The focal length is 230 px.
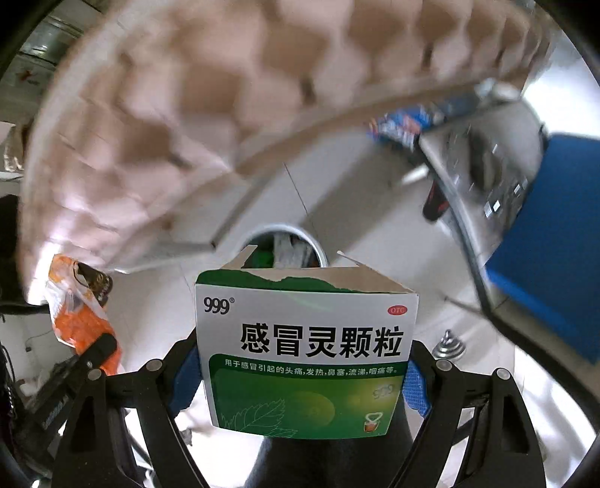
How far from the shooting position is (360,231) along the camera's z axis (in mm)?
780

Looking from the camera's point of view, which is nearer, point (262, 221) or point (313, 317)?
point (313, 317)

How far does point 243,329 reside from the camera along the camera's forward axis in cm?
8.1

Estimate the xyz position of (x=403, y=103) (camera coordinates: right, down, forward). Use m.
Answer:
(0.113, -0.163, 0.193)

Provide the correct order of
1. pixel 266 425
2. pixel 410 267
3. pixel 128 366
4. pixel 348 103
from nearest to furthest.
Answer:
pixel 266 425 < pixel 348 103 < pixel 410 267 < pixel 128 366

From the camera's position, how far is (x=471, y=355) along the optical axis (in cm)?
71.2

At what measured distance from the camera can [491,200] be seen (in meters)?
0.31

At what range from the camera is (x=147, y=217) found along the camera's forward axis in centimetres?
21.6

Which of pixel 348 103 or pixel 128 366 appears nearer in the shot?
pixel 348 103

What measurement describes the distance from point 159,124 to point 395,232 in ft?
2.54

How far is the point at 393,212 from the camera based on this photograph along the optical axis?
75.7 centimetres

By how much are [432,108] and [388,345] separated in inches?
23.78

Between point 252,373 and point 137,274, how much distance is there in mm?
1198

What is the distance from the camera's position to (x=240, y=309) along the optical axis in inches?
3.22

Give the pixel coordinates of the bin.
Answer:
(319, 250)

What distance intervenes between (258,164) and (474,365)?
3.649 feet

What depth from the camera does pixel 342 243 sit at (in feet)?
2.60

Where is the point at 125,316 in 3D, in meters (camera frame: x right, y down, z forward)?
(-0.985, 0.354, 0.996)
